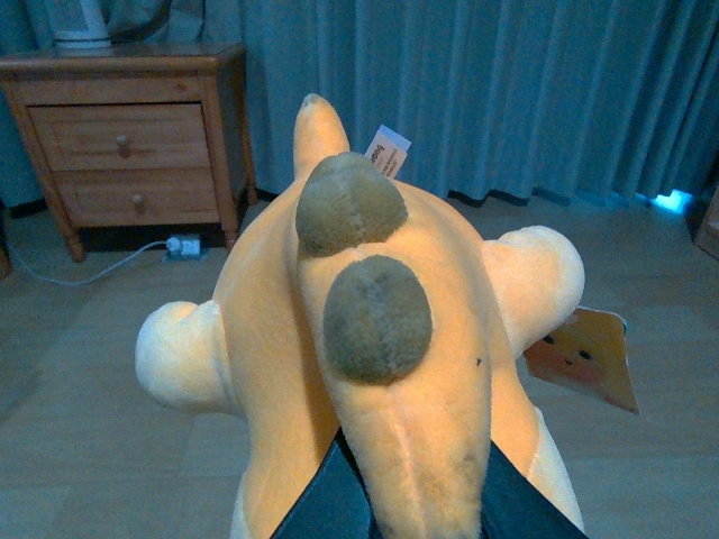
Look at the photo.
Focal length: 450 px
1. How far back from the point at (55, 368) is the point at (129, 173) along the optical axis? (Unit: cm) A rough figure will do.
22
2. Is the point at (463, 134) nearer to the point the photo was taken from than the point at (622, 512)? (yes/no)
no
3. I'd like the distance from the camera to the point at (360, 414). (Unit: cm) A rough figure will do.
6
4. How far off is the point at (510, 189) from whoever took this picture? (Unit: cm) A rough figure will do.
145
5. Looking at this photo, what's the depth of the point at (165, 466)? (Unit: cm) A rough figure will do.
70
